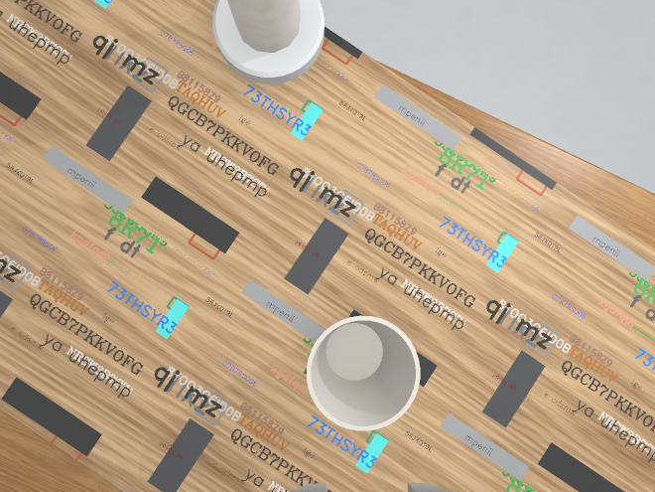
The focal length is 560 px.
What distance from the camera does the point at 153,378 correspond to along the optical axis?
455mm

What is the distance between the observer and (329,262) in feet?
1.510

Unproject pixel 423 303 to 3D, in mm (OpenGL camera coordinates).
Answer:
(79, -48, -461)

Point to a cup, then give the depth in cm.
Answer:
(363, 373), 45.4 cm

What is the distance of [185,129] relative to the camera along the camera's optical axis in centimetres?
46.2

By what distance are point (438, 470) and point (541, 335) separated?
0.140m

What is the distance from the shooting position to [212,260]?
1.505 ft

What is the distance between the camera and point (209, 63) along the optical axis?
1.522 feet

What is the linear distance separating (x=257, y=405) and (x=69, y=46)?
33.3 cm

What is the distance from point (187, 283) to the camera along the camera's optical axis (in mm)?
458

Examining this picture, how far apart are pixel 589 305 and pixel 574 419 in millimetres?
95

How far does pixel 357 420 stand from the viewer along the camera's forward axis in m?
0.372

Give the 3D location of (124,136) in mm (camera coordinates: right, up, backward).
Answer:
(-167, 90, -461)

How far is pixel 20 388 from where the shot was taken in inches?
17.82

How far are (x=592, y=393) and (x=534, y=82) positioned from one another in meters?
1.139
